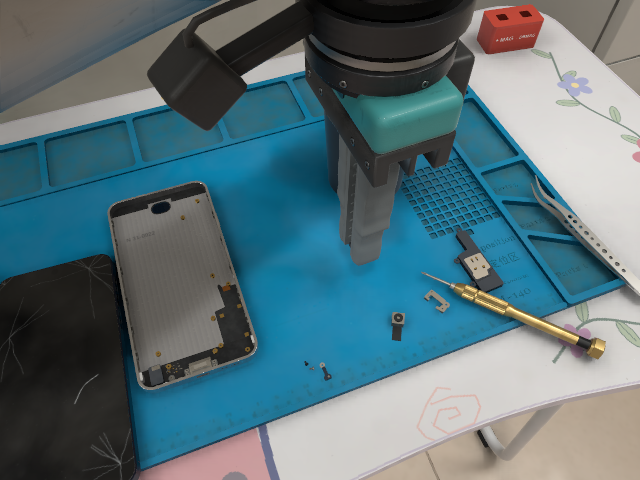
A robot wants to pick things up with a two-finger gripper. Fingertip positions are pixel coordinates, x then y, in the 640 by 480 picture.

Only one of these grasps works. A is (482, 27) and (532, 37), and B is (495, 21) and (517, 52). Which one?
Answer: B

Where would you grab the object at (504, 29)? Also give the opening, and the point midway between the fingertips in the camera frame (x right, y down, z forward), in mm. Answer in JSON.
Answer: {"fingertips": [[475, 25], [539, 48]], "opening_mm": 68, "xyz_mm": [187, -203, 529]}

